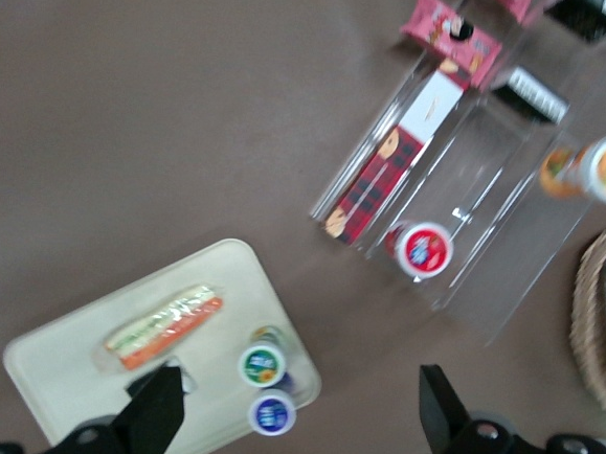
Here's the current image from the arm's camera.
Q: How far forward must the end effector still travel before its fingertips draw level with the sandwich at pixel 163,324?
A: Roughly 33.5 centimeters.
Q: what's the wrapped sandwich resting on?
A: the pale cream tray
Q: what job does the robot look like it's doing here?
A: It seems to be moving packaged food items between a clear divided rack and a tray.
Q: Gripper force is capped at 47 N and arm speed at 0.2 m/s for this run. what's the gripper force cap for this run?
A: 47 N
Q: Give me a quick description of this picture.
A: A blurry view of a brownish surface with a pale tray holding a wrapped sandwich and small bottles, a clear divided rack of packaged items, part of a woven basket, and black gripper parts at the bottom edge.
